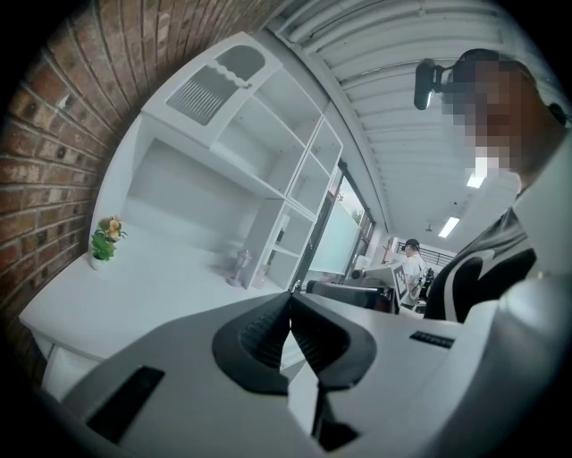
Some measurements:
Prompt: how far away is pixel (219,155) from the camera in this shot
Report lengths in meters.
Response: 0.439

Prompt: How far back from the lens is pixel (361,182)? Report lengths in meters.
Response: 2.355

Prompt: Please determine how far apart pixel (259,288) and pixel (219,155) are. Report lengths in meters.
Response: 0.665

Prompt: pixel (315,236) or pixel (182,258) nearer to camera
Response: pixel (182,258)

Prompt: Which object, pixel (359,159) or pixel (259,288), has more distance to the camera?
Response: pixel (359,159)

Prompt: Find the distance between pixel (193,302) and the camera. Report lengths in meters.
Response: 0.362

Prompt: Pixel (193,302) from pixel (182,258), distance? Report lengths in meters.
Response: 0.328

